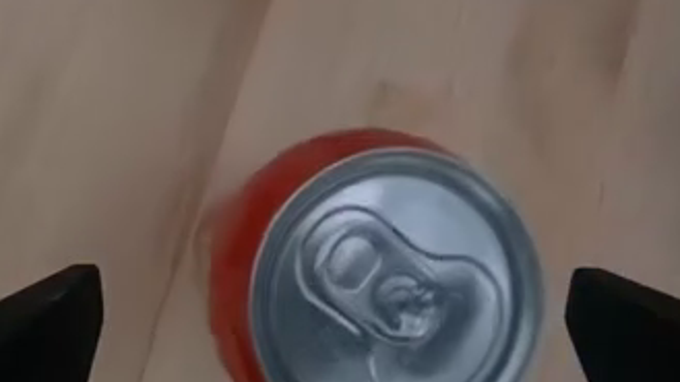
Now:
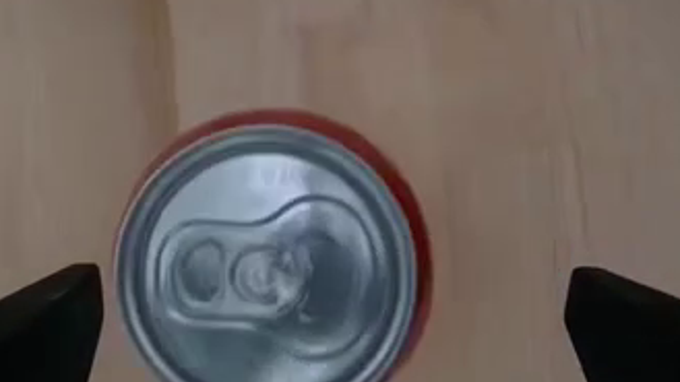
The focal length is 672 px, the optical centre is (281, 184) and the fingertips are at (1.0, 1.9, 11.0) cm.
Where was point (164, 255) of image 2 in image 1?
[327, 221]
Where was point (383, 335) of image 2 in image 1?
out of view
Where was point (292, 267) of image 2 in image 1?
[428, 309]
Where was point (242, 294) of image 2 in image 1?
[374, 303]
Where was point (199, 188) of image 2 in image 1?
[387, 188]
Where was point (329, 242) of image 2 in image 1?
[467, 308]
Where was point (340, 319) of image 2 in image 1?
[427, 374]
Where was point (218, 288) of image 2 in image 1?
[354, 283]
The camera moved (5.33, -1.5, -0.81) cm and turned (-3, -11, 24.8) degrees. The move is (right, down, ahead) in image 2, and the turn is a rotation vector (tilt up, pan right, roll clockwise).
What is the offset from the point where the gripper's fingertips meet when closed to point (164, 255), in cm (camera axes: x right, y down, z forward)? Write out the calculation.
Match in image 1: (327, 221)
Lens distortion: small
Corrected for the turn = (327, 221) rotated by (3, 11, -24.8) degrees = (460, 136)
Parallax in x = 460 - 164 = 296 px
Pixels from centre = 460 - 281 = 179 px
Depth = (focal length * move right - pixels from centre * move ahead) / parallax = (672 * 5.33 - 179 * (-0.81)) / 296 = (3581.76 - (-144.99)) / 296 = 3726.75 / 296 = 12.6 cm
Right of the camera = (x - centre x) * depth / focal length = (164 - 281) * 12.6 / 672 = -2.2 cm
Down from the camera = (y - centre y) * depth / focal length = (255 - 184) * 12.6 / 672 = 1.3 cm
From the fingertips = (right, down, depth) - fingertips = (-2.2, 1.3, 12.6) - (1.0, 1.9, 11.0) = (-3.2, -0.6, 1.6) cm
Between the fingers? no
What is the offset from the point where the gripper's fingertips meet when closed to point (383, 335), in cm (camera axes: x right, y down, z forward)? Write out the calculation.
Match in image 1: out of view, so can't triangulate
Depth by eye ≈ 12.0 cm
Right of the camera = (x - centre x) * depth / focal length = (383 - 281) * 12.0 / 672 = 1.8 cm
Down from the camera = (y - centre y) * depth / focal length = (335 - 184) * 12.0 / 672 = 2.7 cm
From the fingertips = (right, down, depth) - fingertips = (1.8, 2.7, 12.0) - (1.0, 1.9, 11.0) = (0.8, 0.8, 1.0) cm
Between the fingers? maybe
